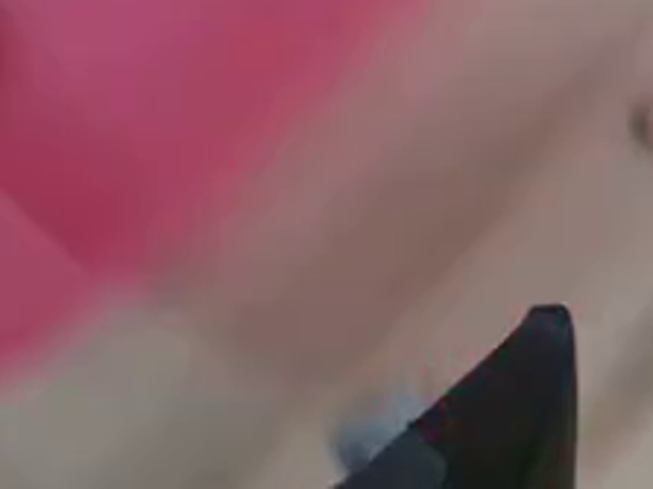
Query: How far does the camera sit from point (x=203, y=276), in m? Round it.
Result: 0.28
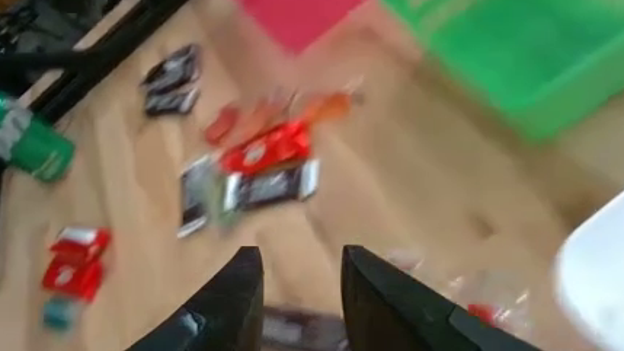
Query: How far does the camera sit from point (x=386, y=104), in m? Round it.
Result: 0.36
